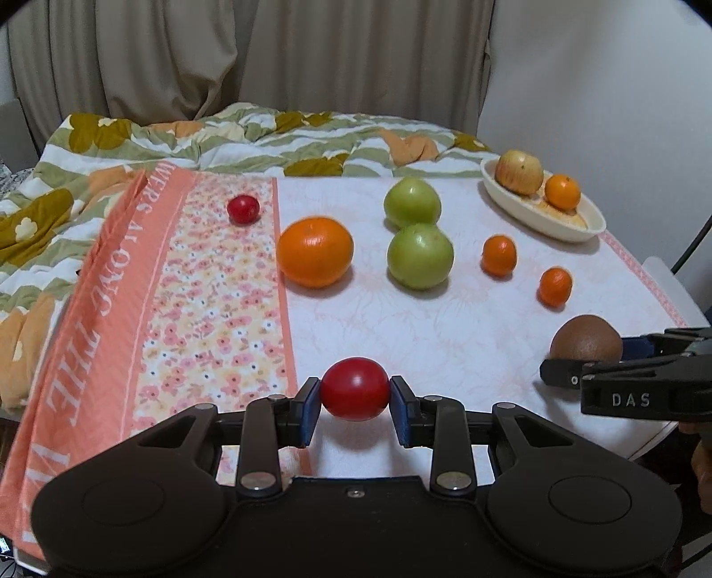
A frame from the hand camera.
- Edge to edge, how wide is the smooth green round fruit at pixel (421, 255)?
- Somewhere near 5.2 cm.
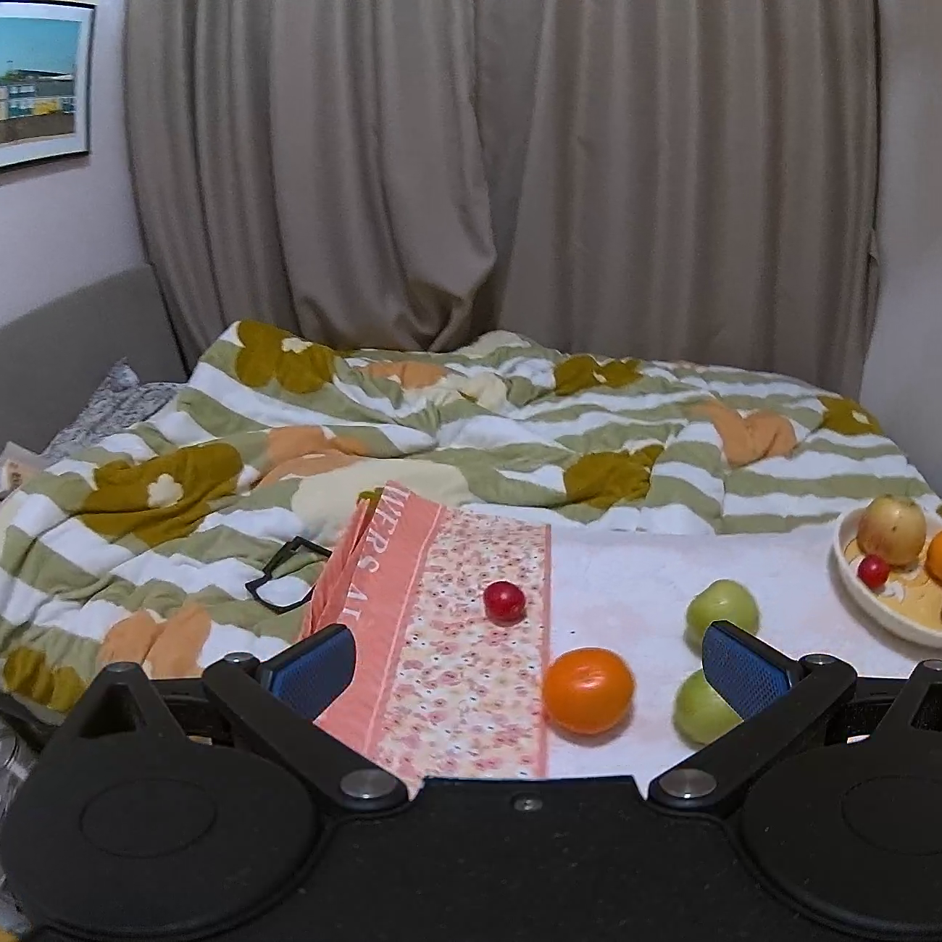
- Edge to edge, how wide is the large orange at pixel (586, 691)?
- Somewhere near 5.7 cm.
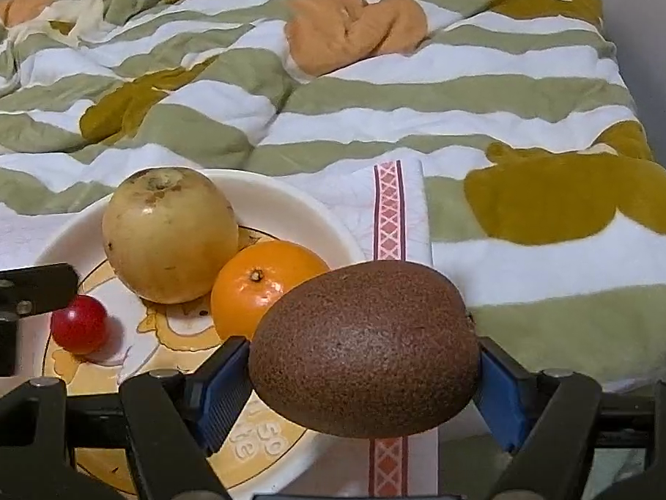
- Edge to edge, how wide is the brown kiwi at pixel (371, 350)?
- Somewhere near 5.5 cm.
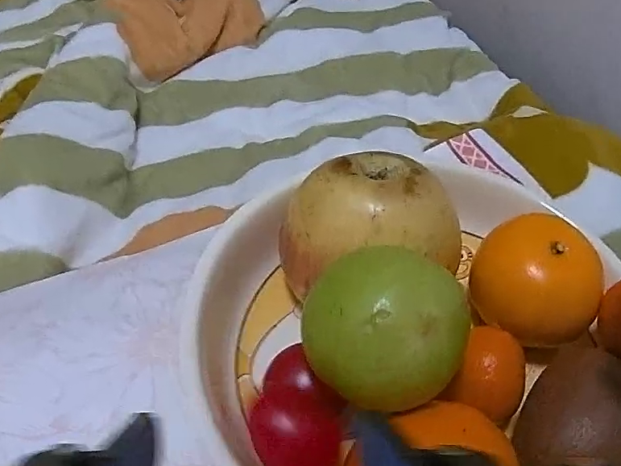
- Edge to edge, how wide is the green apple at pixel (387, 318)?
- Somewhere near 5.1 cm.
